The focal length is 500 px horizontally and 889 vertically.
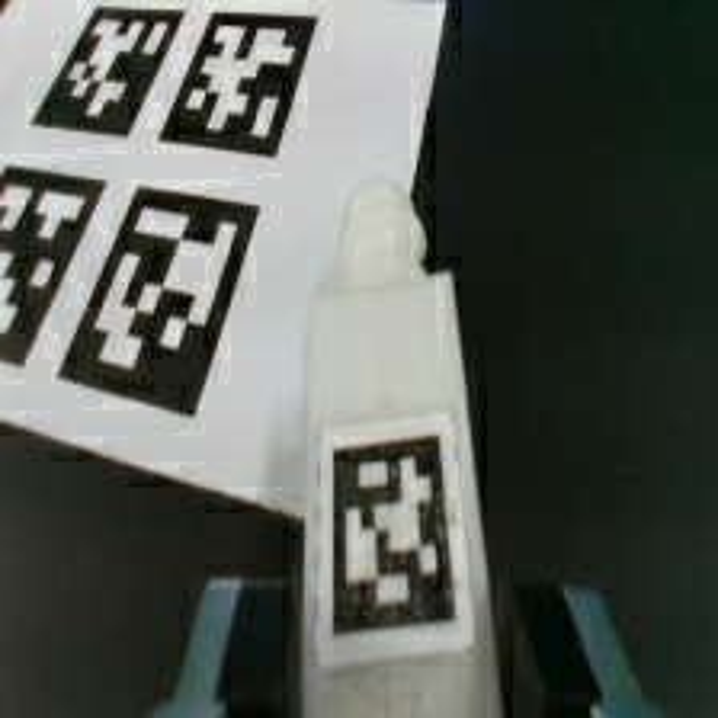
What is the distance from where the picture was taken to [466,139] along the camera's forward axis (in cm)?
16.6

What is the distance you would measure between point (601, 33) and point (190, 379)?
0.152 m

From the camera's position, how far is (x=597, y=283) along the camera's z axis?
5.46 inches

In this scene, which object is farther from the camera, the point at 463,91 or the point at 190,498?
the point at 463,91

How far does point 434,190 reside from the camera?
16.0 centimetres

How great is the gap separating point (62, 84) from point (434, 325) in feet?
0.625

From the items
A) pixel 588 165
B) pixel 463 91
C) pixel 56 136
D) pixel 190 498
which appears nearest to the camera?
pixel 190 498

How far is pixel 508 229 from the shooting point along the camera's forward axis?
5.90 inches

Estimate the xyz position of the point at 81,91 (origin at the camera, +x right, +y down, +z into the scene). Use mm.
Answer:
(-116, -60, 208)

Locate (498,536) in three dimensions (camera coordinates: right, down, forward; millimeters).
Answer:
(31, 24, 117)

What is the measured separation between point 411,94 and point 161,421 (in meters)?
0.103

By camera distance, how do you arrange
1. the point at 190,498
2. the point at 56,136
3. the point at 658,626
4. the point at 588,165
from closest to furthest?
the point at 658,626 → the point at 190,498 → the point at 588,165 → the point at 56,136

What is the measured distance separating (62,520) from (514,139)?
0.146m

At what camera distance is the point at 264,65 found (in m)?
0.197

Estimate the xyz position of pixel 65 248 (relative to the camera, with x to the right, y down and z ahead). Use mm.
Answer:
(-102, -20, 173)

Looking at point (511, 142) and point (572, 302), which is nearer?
point (572, 302)

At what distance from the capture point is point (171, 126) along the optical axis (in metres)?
0.191

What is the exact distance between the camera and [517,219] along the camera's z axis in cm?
15.1

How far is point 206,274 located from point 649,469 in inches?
4.97

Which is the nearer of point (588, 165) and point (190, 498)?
point (190, 498)

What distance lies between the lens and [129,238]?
0.171 metres

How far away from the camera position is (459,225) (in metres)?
0.153

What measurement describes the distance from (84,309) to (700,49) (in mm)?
206
